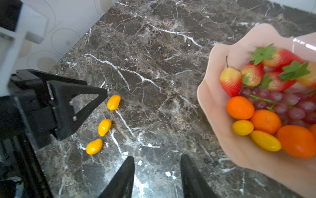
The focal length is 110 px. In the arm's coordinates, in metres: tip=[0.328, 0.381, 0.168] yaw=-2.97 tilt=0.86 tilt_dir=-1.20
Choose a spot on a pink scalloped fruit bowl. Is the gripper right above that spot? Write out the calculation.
Pink scalloped fruit bowl: at (214, 96)
Spot straight below the gripper: (172, 150)
Offset right in the image ~ 0.091 m
Offset up in the image ~ 0.095 m
Image right, in the arm's axes = (cos(yaw), sin(yaw)) = (cos(-2.97), sin(-2.97)) = (-0.985, -0.171)
Image up, in the arm's axes = (-sin(yaw), cos(yaw)) = (0.171, -0.985)
Move = offset right * image right + offset up * image up = 0.091 * (-0.985, -0.171) + 0.095 * (0.171, -0.985) = (-0.073, -0.109) m
Target = tip + move = (0.328, 0.381) + (-0.073, -0.109) = (0.255, 0.272) m
Length of the move = sqrt((-0.073)**2 + (-0.109)**2) = 0.131 m
Lined up (within 0.02 m)? 0.131 >= 0.02, so no
